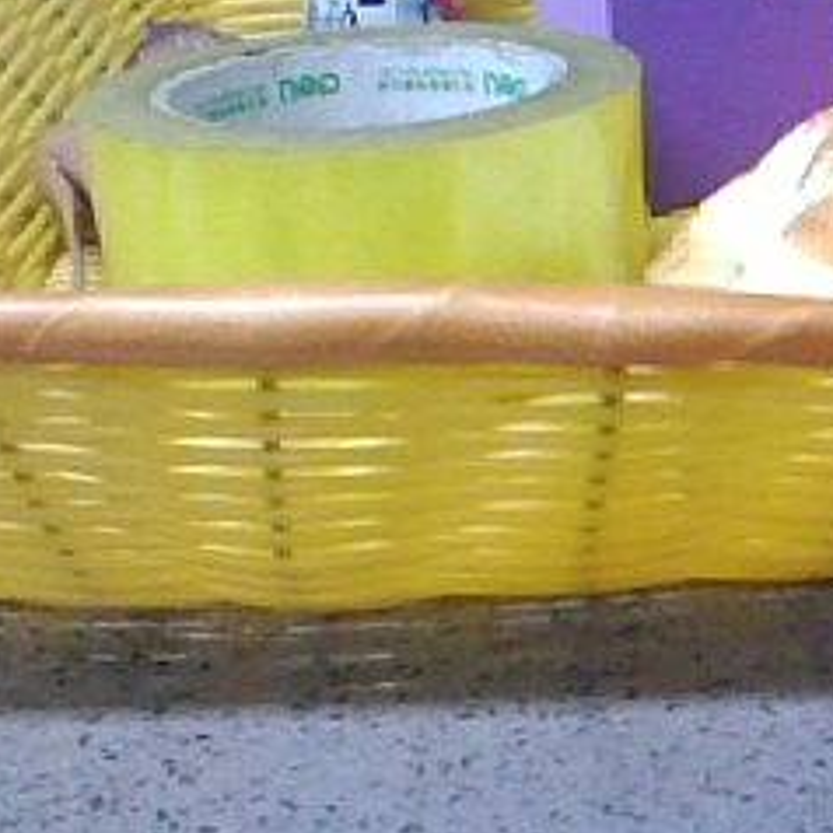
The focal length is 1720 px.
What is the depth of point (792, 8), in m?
0.403
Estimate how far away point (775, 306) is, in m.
0.229
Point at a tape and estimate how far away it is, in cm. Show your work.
Location: (379, 152)
Edges: (89, 157), (642, 152)
Apparent size = sqrt((642 - 89)**2 + (157 - 152)**2) = 553 px
True size ~ 10.3 cm
Depth = focal length * true size / apparent size = 1720 * 10.3 / 553 = 32.0 cm
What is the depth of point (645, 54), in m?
0.397
